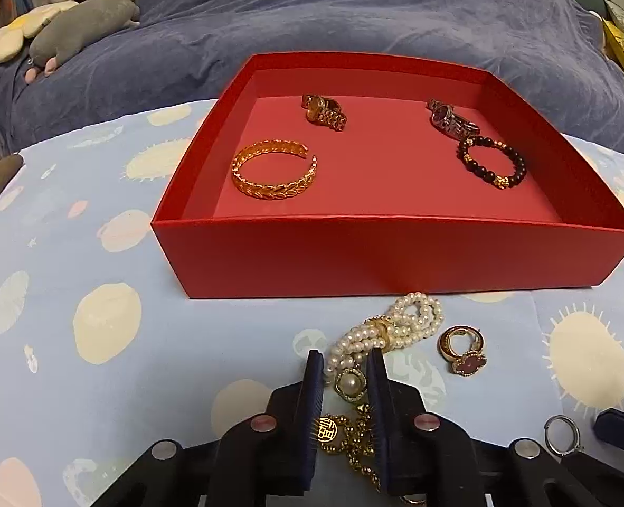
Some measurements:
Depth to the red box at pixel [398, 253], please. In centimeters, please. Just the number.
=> 12.5
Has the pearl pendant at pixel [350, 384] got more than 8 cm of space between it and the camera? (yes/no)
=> Yes.
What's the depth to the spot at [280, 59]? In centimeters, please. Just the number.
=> 27.2
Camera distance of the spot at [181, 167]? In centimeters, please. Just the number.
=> 13.8
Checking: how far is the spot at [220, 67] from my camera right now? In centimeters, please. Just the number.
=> 62.9
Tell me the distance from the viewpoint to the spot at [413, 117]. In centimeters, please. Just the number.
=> 27.3
